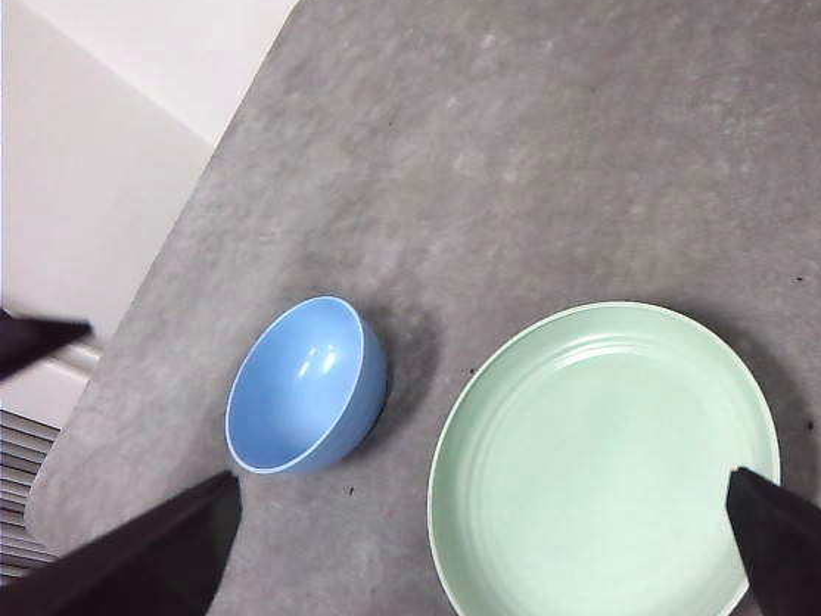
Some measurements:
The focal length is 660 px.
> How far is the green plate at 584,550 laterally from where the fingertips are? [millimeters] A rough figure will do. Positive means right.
53
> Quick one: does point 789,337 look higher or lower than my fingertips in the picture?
higher
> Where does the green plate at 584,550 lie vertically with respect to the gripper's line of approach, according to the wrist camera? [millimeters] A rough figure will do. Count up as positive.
-165
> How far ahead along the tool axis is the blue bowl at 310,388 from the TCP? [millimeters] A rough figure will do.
373
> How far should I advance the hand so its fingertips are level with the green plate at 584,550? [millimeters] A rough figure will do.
184
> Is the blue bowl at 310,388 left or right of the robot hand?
left
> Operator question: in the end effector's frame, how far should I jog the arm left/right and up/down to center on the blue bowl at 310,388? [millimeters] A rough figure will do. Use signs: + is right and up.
[-138, -162]
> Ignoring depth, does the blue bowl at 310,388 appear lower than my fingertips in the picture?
no
